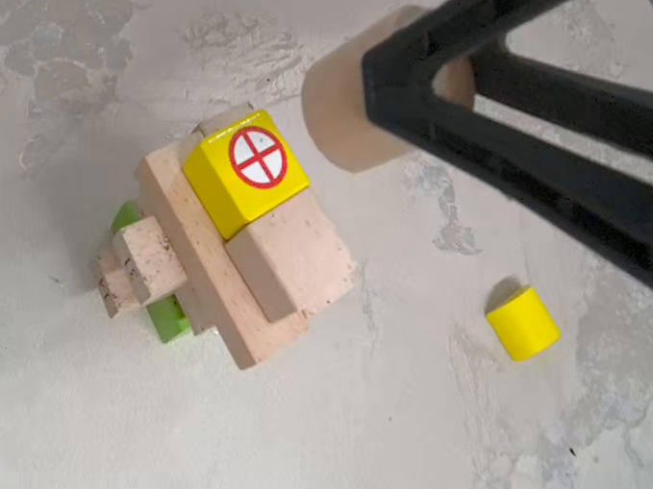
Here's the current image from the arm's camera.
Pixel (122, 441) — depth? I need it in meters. Approximately 0.276m.
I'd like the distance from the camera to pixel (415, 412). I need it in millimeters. Somewhere near 360mm.
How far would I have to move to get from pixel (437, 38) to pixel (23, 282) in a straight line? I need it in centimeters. They're about 21.8cm apart.
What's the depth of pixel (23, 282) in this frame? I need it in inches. Maybe 10.8in.
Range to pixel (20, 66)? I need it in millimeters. 303mm, roughly.
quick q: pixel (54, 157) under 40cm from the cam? yes
